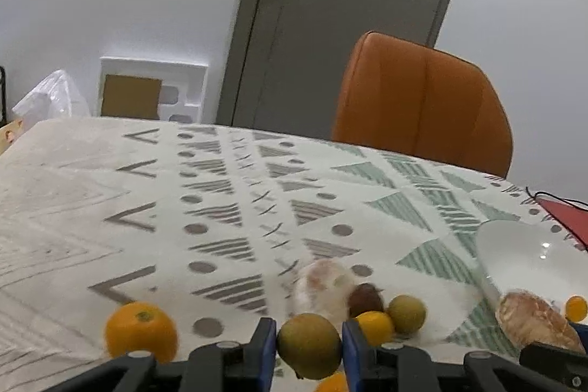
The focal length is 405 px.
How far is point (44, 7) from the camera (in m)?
1.189
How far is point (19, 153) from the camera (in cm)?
33.4
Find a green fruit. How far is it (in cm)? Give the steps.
Pixel: (407, 312)
Endpoints: (398, 295), (417, 332)
Size in pixels = √((417 - 398)² + (332 - 295)²) = 42 px
True size ≈ 2.9 cm
Depth = focal length × true size / size in pixels = 405 × 2.9 / 42 = 28.0 cm
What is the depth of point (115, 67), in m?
1.404
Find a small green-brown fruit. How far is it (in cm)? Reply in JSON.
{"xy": [309, 345], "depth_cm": 12.8}
